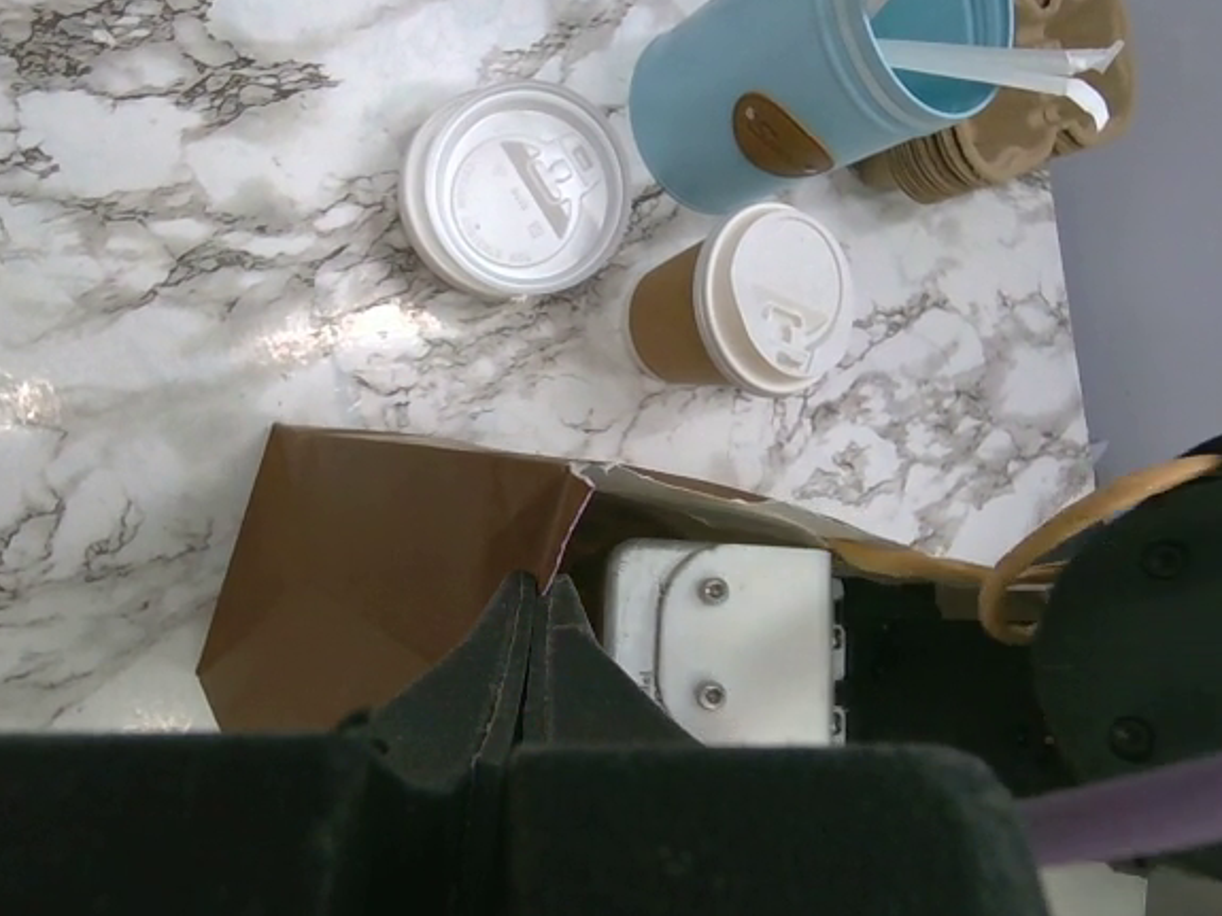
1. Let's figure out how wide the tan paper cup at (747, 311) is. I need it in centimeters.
Width-wise, the tan paper cup at (747, 311) comes in at 11 cm.
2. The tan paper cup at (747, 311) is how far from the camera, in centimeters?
Measured from the camera, the tan paper cup at (747, 311) is 36 cm away.
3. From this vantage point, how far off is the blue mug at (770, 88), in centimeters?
The camera sees the blue mug at (770, 88) at a depth of 37 cm.
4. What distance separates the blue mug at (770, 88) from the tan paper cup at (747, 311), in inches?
The direct distance between the blue mug at (770, 88) and the tan paper cup at (747, 311) works out to 4 in.
